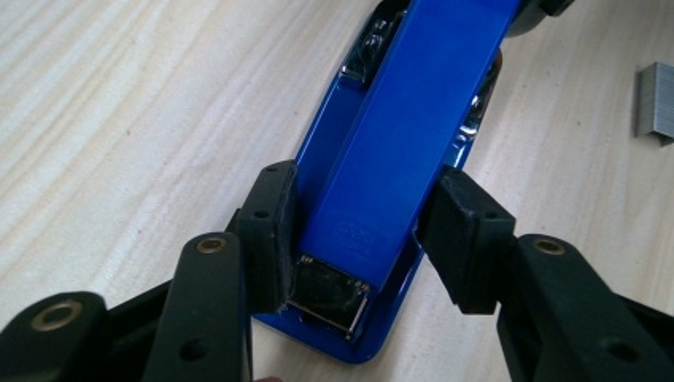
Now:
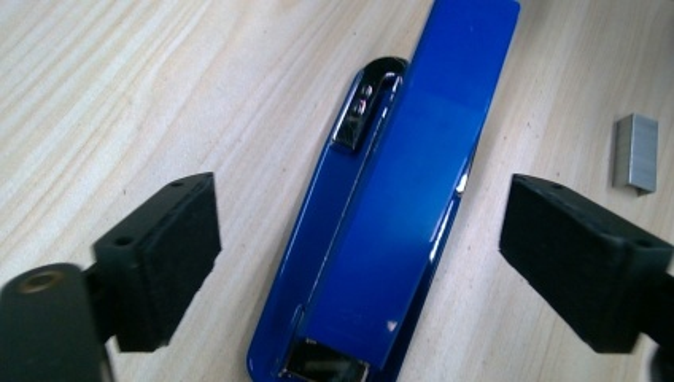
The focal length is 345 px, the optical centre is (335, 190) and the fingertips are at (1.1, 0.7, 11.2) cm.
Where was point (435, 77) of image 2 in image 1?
out of view
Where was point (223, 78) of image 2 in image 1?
[231, 21]
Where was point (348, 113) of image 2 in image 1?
[360, 47]
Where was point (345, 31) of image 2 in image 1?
out of view
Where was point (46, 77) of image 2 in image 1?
[44, 14]
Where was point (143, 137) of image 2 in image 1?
[148, 78]
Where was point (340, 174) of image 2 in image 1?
[346, 110]
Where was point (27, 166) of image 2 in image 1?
[25, 104]
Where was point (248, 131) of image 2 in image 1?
[258, 74]
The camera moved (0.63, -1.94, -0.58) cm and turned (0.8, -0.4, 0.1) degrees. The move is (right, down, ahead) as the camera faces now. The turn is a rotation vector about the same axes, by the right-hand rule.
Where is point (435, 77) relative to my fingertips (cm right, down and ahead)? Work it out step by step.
Match in image 1: out of view, so can't triangulate
Estimated depth ≈ 9.0 cm
Right of the camera = (x - centre x) * depth / focal length = (435 - 335) * 9.0 / 345 = 2.6 cm
Down from the camera = (y - centre y) * depth / focal length = (77 - 190) * 9.0 / 345 = -2.9 cm
From the fingertips = (right, down, depth) - fingertips = (2.6, -2.9, 9.0) - (1.1, 0.7, 11.2) = (1.5, -3.6, -2.2) cm
Between the fingers? no
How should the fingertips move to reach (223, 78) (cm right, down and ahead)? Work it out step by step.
Match in image 1: (231, 21)
Lens distortion: small
Corrected for the turn = (231, 21) rotated by (-0.8, 0.4, -0.1) degrees = (234, 27)
Shift in y = 27 - 78 = -51 px
Pixels from centre = 27 - 190 = -163 px
Depth = (focal length * move down - pixels from centre * move ahead) / shift = (345 * (-1.94) - (-163) * (-0.58)) / (-51) = (-669.3 - 94.54) / (-51) = -763.84 / (-51) = 15.0 cm
Right of the camera = (x - centre x) * depth / focal length = (223 - 335) * 15.0 / 345 = -4.9 cm
Down from the camera = (y - centre y) * depth / focal length = (78 - 190) * 15.0 / 345 = -4.9 cm
From the fingertips = (right, down, depth) - fingertips = (-4.9, -4.9, 15.0) - (1.1, 0.7, 11.2) = (-6.0, -5.6, 3.8) cm
Between the fingers? no
